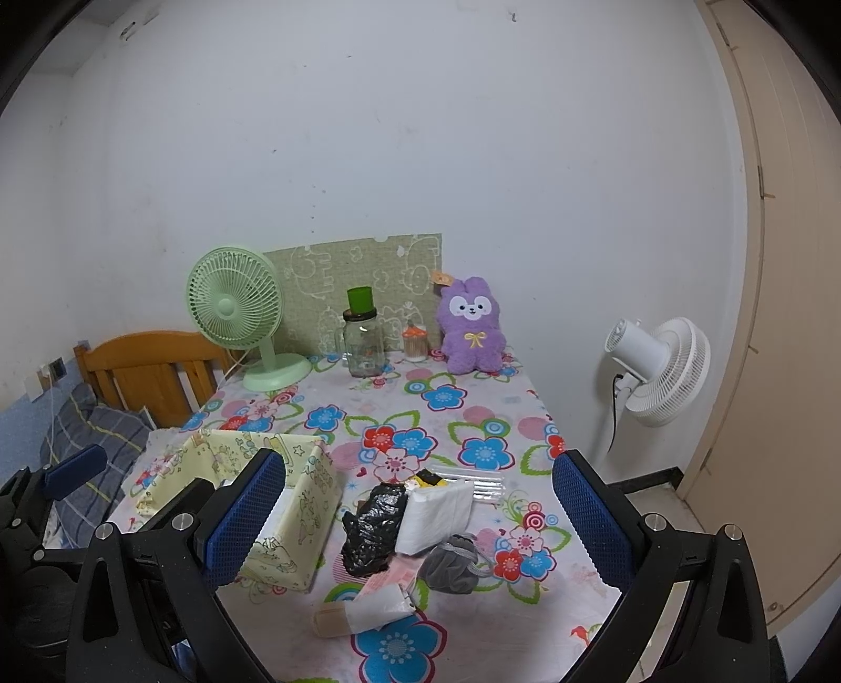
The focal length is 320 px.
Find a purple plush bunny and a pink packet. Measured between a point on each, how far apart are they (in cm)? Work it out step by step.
Purple plush bunny: pixel (473, 329), depth ≈ 66.7 cm
Pink packet: pixel (392, 576), depth ≈ 27.2 cm
Difference in the image plane ≈ 31.4 cm
Depth difference = 66.7 - 27.2 = 39.5 cm
Total distance = √(difference in the image plane² + depth difference²) = √(31.4² + 39.5²) = 50.5 cm
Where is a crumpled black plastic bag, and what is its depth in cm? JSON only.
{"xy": [373, 531], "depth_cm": 27.9}
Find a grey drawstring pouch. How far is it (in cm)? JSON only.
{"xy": [452, 562], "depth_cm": 26.4}
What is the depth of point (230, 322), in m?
0.551
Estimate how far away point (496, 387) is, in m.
0.617
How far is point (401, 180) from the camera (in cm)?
65.6
